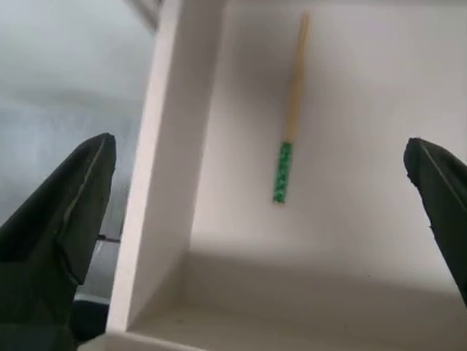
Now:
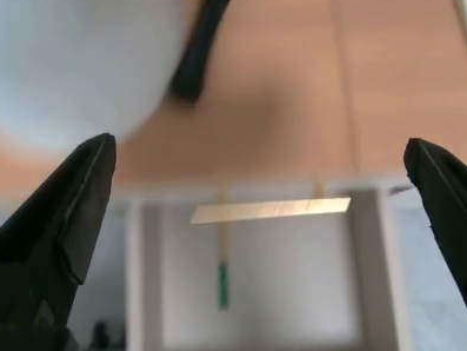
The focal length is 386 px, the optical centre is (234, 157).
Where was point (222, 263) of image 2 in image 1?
[286, 143]
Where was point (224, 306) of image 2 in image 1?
[279, 200]
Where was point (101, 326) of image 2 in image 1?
hidden
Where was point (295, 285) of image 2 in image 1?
[388, 192]
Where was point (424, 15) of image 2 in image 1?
out of view
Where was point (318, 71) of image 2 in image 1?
out of view
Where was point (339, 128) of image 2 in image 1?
out of view
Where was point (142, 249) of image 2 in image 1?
[174, 61]
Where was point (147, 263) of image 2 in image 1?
[180, 92]
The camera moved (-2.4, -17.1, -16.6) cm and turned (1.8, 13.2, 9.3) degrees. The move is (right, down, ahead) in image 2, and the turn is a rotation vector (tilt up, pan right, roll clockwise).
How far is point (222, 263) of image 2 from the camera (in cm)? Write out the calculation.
Same point in image 1: (286, 143)
Lens distortion: small
Corrected for the turn = (286, 143) rotated by (-1.8, -13.2, -9.3) degrees = (195, 154)
Shift in y = 154 − 263 = -109 px
Pixels from centre = 154 − 157 = -3 px
Depth = (focal length × move down − pixels from centre × move ahead) / shift = (386 × (-17.1) − (-3) × (-16.6)) / (-109) = (-6600.6 − 49.8) / (-109) = -6650.4 / (-109) = 61.0 cm
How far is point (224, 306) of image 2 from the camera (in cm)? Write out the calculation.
Same point in image 1: (279, 200)
Lens distortion: small
Corrected for the turn = (279, 200) rotated by (-1.8, -13.2, -9.3) degrees = (197, 212)
Shift in y = 212 − 306 = -94 px
Pixels from centre = 212 − 157 = 55 px
Depth = (focal length × move down − pixels from centre × move ahead) / shift = (386 × (-17.1) − 55 × (-16.6)) / (-94) = (-6600.6 − (-913)) / (-94) = -5687.6 / (-94) = 60.5 cm
